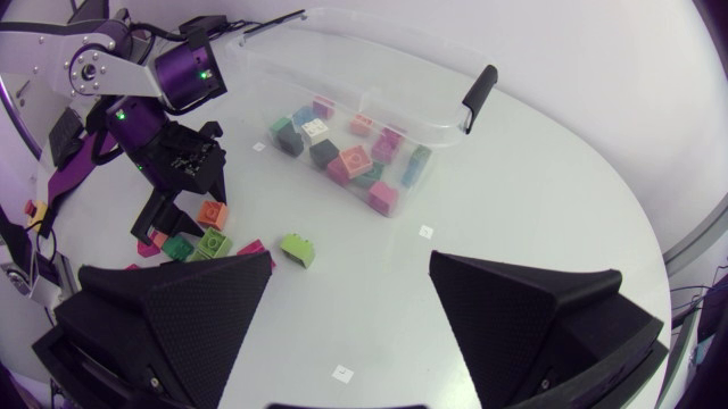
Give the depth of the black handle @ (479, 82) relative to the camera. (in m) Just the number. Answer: 0.196
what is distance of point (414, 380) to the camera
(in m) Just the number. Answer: 0.211
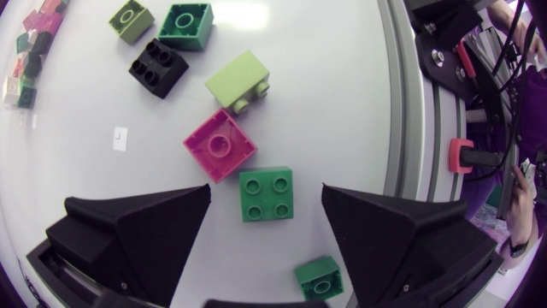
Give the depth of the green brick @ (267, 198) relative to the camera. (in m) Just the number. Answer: 0.111
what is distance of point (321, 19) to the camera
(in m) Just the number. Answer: 0.137
